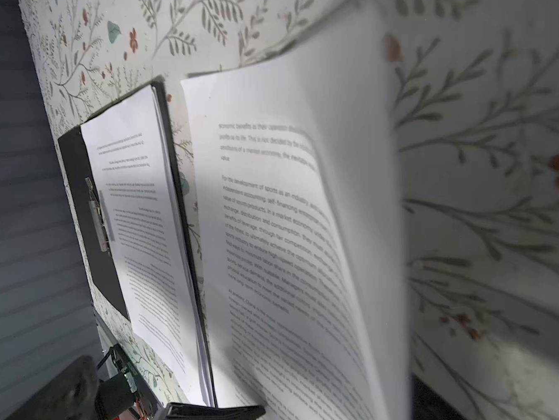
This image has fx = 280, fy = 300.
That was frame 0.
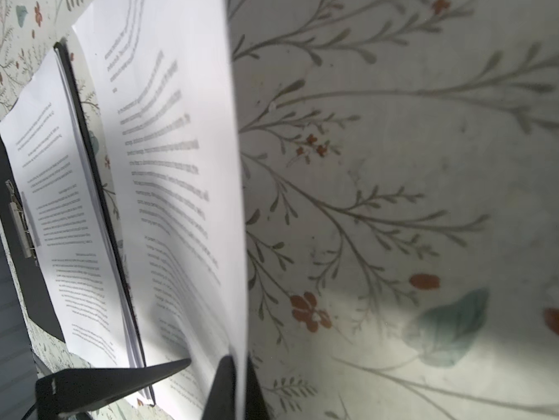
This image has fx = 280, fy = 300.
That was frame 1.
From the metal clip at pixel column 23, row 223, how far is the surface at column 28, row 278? 17.2cm.
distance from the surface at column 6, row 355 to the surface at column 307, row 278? 83.1cm.
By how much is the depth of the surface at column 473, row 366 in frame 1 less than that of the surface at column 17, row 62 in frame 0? 43.3cm.
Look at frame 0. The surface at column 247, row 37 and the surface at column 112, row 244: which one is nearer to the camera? The surface at column 247, row 37.
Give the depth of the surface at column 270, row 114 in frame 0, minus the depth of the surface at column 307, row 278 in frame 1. 2.1cm.
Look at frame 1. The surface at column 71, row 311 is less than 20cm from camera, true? No.
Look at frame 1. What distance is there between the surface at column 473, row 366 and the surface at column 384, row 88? 8.8cm.
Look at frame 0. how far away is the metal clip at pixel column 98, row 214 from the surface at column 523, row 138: 42.0cm.
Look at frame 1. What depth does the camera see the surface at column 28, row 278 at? 43.2cm.
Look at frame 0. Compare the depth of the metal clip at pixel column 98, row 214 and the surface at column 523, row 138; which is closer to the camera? The surface at column 523, row 138.
